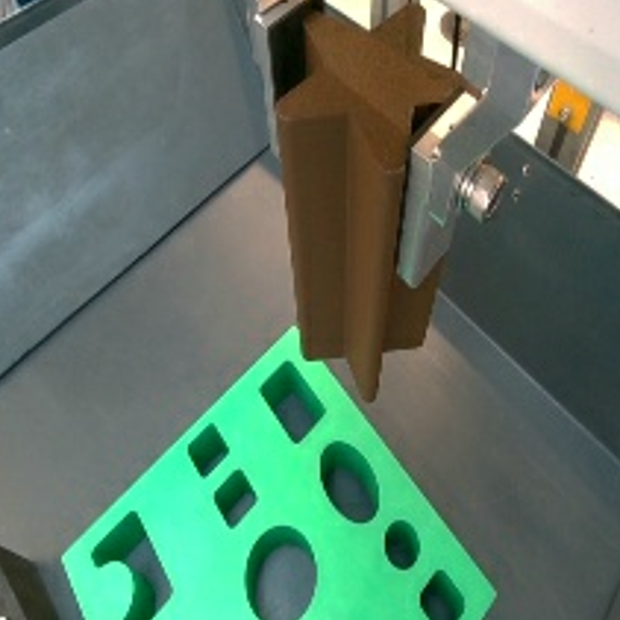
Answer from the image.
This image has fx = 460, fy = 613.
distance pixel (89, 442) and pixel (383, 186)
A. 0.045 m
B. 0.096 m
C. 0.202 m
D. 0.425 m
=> D
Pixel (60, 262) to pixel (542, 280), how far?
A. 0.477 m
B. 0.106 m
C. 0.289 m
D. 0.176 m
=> A
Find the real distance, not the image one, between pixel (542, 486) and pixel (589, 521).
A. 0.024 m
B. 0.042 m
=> B
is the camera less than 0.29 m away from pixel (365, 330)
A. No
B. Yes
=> B
